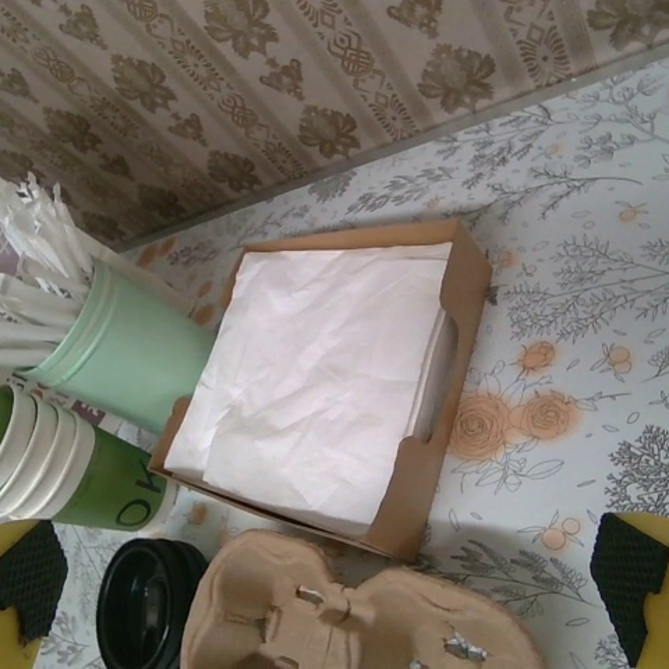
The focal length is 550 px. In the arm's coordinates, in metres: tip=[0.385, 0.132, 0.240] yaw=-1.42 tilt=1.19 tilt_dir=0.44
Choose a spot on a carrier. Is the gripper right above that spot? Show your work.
Carrier: pixel (347, 613)
Where the gripper would land: (621, 662)
Gap right in the picture ≈ -0.121 m
Gap up in the picture ≈ 0.030 m
Picture right, in the arm's axes = (cos(yaw), sin(yaw)) = (cos(-1.42), sin(-1.42)) = (0.150, -0.989)
Picture up, in the arm's axes = (-sin(yaw), cos(yaw)) = (0.989, 0.150)
Move = gap right × picture right + gap up × picture up = -0.121 × (0.150, -0.989) + 0.030 × (0.989, 0.150) = (0.012, 0.124) m
New position = tip + move = (0.385, 0.132) + (0.012, 0.124) = (0.397, 0.256) m
Distance to move = √(0.012² + 0.124²) = 0.125 m
Lined up (within 0.02 m)? 0.125 ≥ 0.02, so no
